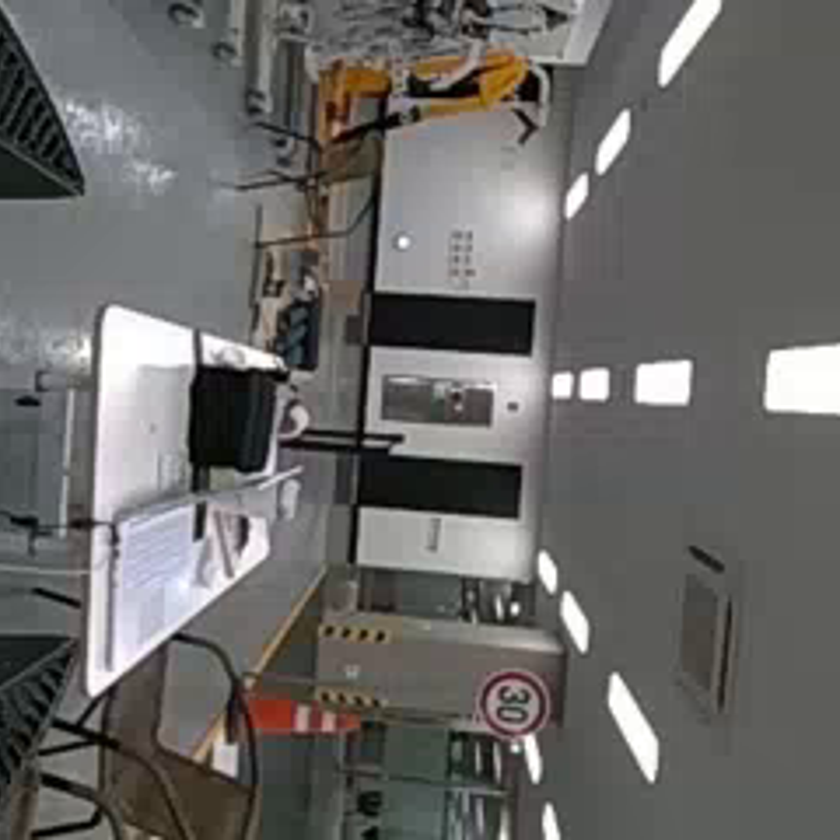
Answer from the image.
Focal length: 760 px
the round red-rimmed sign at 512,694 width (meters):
0.441
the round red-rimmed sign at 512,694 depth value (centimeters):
479.4
